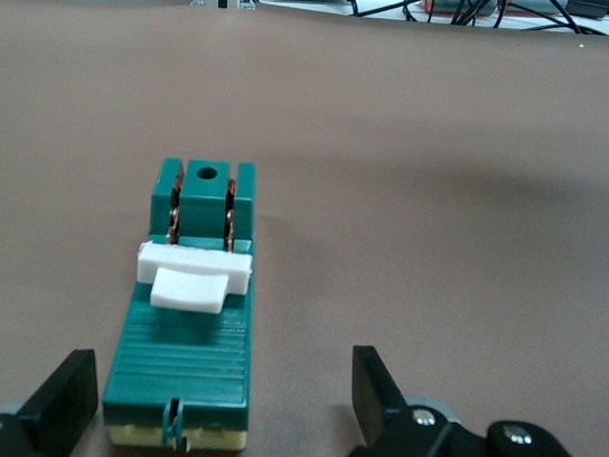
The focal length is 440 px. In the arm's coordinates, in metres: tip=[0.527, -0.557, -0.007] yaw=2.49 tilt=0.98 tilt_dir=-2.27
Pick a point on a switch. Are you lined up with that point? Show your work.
Switch: at (188, 311)
Going straight down, the gripper lands at: (227, 357)
Error right in the picture ≈ -0.013 m
Error up in the picture ≈ -0.003 m
Picture right, in the arm's axes = (cos(yaw), sin(yaw)) = (cos(2.49), sin(2.49)) = (-0.795, 0.606)
Picture up, in the arm's axes = (-sin(yaw), cos(yaw)) = (-0.606, -0.795)
Move = error right × picture right + error up × picture up = -0.013 × (-0.795, 0.606) + (-0.003) × (-0.606, -0.795) = (0.012, -0.005) m
Target = tip + move = (0.527, -0.557) + (0.012, -0.005) = (0.539, -0.562) m
Distance to move = √(0.012² + (-0.005)²) = 0.013 m
Lined up (within 0.02 m)? 0.013 < 0.02, so yes
